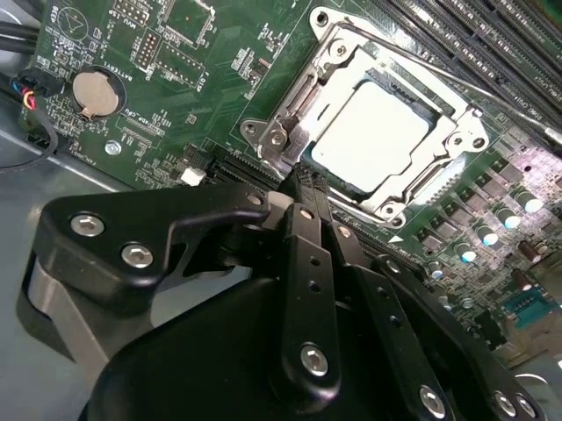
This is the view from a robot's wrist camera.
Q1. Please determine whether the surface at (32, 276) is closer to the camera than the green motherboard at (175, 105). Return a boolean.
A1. true

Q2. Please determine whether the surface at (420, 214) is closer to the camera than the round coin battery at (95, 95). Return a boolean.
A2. false

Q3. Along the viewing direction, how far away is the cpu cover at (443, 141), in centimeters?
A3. about 16.3 cm

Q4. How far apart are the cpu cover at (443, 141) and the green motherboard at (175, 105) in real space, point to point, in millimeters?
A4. about 126 mm

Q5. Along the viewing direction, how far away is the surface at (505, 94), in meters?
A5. about 0.152 m

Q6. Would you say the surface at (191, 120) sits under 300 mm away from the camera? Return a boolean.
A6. true

